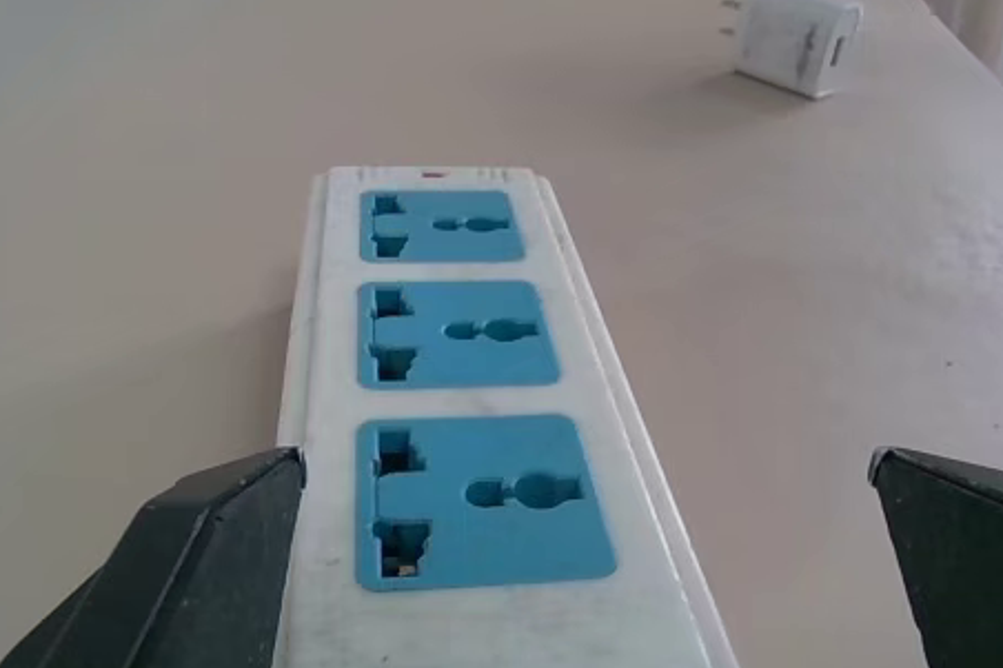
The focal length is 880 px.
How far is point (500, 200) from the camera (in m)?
0.195
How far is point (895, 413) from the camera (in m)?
0.201
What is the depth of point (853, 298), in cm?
24.0
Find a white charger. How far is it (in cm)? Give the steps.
Position in the image: (797, 34)
Endpoints: (735, 25), (851, 54)
Apparent span = √((851 - 735)² + (54 - 25)²) = 120 px
Actual span ≈ 4.8 cm
Depth = focal length × actual span / apparent span = 880 × 4.8 / 120 = 35.2 cm
